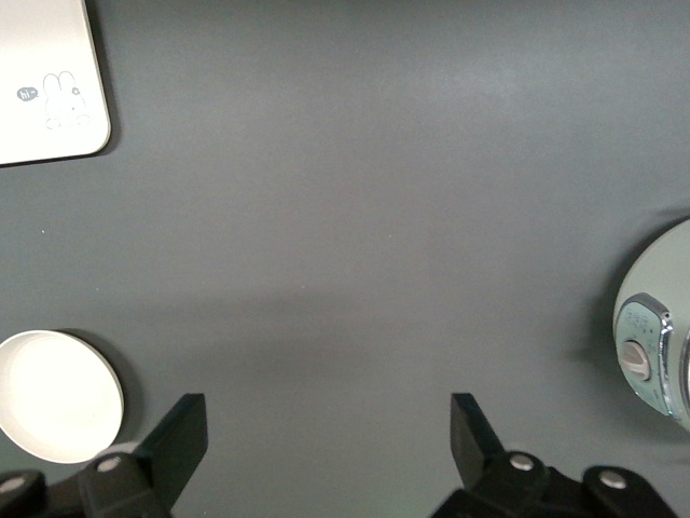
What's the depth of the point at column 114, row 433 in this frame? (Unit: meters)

0.572 m

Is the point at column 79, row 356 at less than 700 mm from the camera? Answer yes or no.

Yes

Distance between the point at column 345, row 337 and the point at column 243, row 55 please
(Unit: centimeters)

35.9 cm

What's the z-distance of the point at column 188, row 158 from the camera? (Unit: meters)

0.508 m

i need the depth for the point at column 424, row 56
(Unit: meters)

0.459 m

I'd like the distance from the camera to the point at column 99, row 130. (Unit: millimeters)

507 mm

